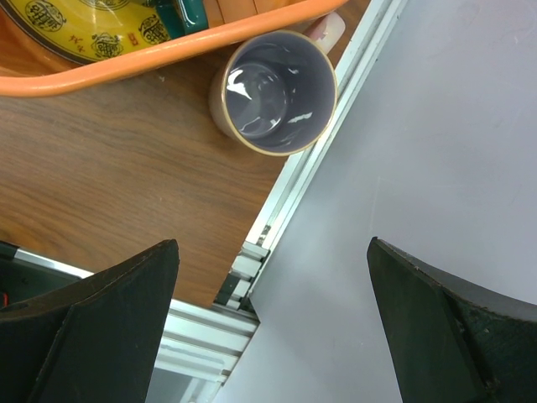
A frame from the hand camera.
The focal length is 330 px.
On which side of the gripper does the patterned plate @ (x=86, y=31) appear in the picture, right or left?
left

Left or right: which way does the patterned plate @ (x=86, y=31) travel to reach the cup @ (x=273, y=96) in this shot?
right

Is it true that advancing the gripper 9 centimetres would make its fingertips undershoot the cup @ (x=273, y=96)?
yes

In this photo, which way must the cup @ (x=273, y=96) travel vertically to reach the patterned plate @ (x=86, y=31): up or down?
up

